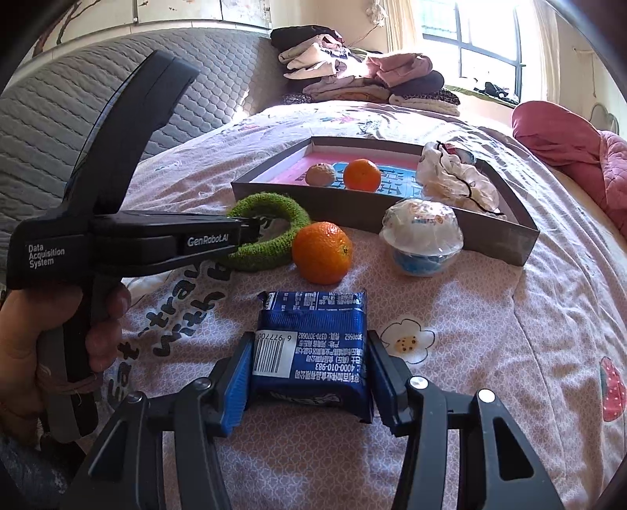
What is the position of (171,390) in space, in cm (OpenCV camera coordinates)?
(-8.0, 6.6, 10.9)

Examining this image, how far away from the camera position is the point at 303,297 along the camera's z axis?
11.3 cm

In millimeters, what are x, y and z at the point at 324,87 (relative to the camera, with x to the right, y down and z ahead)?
(74, -1030, 1030)

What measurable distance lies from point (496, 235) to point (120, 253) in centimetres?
23.5

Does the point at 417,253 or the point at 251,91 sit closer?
the point at 417,253

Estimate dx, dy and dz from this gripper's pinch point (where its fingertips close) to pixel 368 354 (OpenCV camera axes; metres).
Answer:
(0.023, -0.003, -0.034)

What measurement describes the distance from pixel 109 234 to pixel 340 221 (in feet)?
0.579

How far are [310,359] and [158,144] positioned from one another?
85.2cm

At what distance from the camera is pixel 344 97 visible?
1023mm

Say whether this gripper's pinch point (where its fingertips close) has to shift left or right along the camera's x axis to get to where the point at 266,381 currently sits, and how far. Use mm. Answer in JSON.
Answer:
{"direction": "left", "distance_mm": 19}

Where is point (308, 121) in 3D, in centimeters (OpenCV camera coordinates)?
(-0.6, -42.8, 57.4)

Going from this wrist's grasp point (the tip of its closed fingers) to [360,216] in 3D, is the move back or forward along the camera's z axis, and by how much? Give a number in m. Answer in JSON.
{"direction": "forward", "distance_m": 0.065}

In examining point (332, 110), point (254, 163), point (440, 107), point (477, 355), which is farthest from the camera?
point (440, 107)

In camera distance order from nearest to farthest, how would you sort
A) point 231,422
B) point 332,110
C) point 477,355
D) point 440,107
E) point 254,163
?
1. point 231,422
2. point 477,355
3. point 254,163
4. point 332,110
5. point 440,107

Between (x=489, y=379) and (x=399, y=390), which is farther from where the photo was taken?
(x=489, y=379)

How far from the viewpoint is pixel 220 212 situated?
0.261 metres

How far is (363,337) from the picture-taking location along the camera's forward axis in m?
0.096

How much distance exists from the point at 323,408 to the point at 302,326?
0.137 ft

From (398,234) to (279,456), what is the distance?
12.7 centimetres

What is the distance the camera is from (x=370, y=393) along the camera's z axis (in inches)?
3.47

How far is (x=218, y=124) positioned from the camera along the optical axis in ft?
2.632

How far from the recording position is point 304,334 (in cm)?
10.0

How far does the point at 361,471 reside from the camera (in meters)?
0.077

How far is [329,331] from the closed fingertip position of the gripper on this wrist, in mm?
33

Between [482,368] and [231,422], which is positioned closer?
[231,422]

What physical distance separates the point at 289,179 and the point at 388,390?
27.7 centimetres

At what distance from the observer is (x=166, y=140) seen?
615 millimetres
